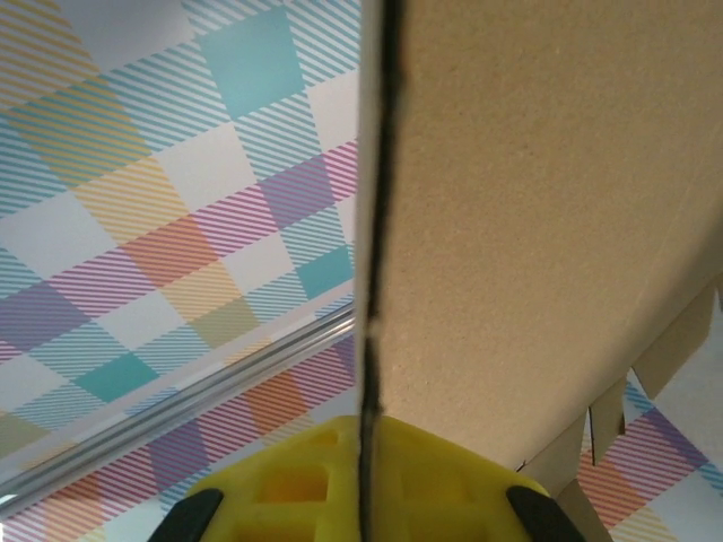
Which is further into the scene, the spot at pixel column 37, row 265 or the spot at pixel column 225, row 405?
spot at pixel column 225, row 405
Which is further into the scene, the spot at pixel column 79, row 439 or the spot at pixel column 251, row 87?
spot at pixel column 79, row 439
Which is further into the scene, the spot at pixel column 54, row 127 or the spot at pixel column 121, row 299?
spot at pixel column 121, row 299
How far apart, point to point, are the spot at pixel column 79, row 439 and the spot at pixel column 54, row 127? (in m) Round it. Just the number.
0.55
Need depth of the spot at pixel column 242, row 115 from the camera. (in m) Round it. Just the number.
0.47
